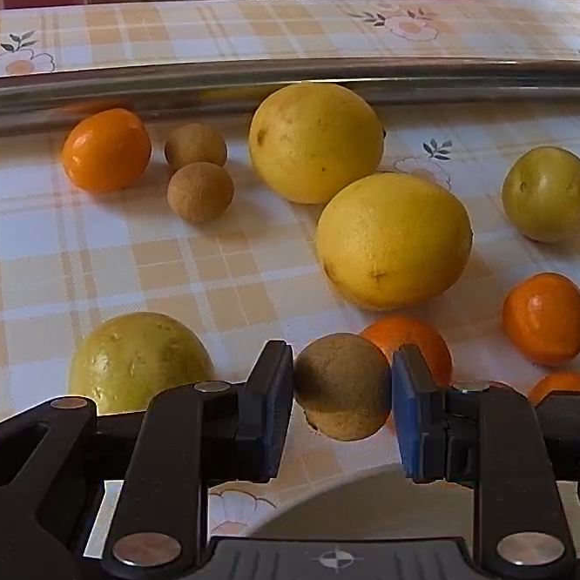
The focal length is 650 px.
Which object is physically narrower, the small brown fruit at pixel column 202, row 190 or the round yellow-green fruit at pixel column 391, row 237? small brown fruit
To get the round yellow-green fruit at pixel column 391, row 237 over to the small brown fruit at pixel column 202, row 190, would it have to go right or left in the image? left
